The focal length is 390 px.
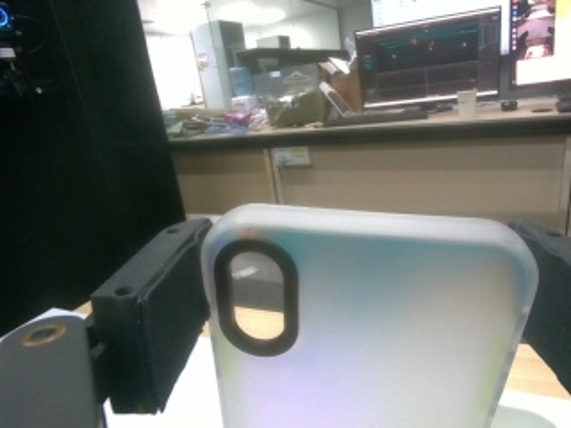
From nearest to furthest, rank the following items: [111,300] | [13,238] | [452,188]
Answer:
[111,300] → [13,238] → [452,188]

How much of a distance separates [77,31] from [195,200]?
92.9 cm

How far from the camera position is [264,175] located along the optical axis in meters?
1.839

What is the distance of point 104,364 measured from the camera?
73 mm

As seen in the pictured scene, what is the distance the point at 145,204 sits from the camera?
5.104 feet

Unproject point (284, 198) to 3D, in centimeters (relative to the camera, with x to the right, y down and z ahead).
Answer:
(0.2, -7.2, 185.1)

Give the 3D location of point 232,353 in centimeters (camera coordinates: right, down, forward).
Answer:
(-1.2, 3.3, 9.2)

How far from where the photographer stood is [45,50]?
4.357 feet

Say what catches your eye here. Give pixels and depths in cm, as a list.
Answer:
- translucent white phone case (372, 321): 8.2 cm

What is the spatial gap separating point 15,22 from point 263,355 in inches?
61.03

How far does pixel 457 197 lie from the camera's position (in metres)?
1.519

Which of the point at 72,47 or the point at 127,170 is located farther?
the point at 127,170

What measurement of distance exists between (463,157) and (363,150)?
1.307ft

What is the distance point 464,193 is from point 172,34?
6.454 ft

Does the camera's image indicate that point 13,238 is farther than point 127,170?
No

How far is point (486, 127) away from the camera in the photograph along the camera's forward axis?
1277 mm

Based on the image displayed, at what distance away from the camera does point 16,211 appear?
4.302ft

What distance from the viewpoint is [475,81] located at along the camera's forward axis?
5.350 feet
